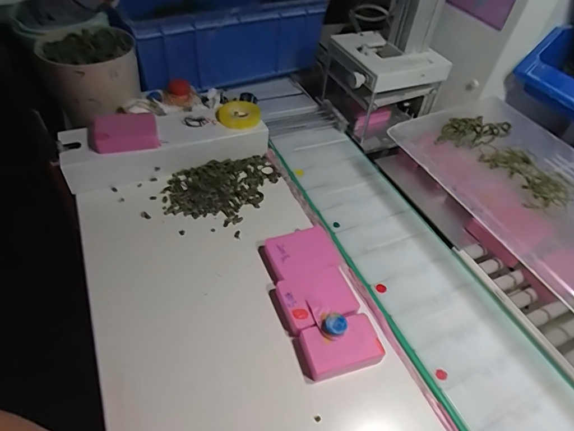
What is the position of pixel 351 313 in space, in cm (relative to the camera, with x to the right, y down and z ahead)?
(6.1, 9.4, 37.3)

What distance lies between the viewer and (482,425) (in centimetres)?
32.1

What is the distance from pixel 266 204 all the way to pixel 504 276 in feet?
0.939

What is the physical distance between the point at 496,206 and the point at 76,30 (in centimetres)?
56.8

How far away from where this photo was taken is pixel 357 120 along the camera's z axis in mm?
595

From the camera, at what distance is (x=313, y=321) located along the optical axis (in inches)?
14.21

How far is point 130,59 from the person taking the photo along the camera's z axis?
0.462 meters

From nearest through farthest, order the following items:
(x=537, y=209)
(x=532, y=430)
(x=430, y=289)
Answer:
(x=532, y=430) → (x=537, y=209) → (x=430, y=289)

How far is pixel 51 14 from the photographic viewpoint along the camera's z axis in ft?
1.767

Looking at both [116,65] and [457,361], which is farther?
[116,65]

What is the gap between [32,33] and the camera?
0.532 metres

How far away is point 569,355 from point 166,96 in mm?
580

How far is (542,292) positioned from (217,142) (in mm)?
420

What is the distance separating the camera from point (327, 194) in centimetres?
49.5

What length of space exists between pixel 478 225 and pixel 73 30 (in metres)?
0.587

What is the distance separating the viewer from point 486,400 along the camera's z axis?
33.5cm

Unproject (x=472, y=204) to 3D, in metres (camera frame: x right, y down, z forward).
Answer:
(0.180, -0.011, 0.378)

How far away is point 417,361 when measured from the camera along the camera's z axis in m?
0.356

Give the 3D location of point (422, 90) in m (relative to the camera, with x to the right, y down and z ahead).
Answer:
(0.199, -0.184, 0.571)

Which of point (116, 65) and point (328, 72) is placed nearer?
point (116, 65)

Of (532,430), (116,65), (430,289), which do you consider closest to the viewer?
(532,430)

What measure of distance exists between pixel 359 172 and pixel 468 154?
147mm

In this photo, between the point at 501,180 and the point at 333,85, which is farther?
the point at 333,85
